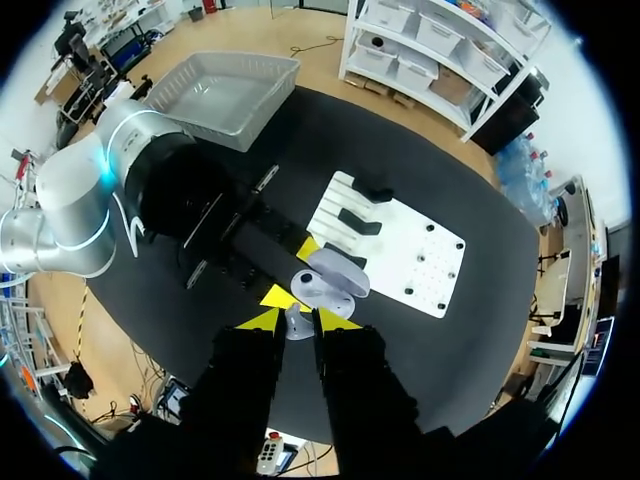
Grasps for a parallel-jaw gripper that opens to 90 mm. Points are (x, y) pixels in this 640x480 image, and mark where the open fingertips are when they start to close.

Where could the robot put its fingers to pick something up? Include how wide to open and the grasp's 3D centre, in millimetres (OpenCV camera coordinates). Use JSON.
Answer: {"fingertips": [[365, 206], [371, 184]], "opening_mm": 43, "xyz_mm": [102, -63, 339]}

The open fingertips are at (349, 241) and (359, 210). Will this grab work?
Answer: Yes

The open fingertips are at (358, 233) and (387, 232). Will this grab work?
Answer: No

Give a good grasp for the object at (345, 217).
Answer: [[350, 237], [360, 215]]

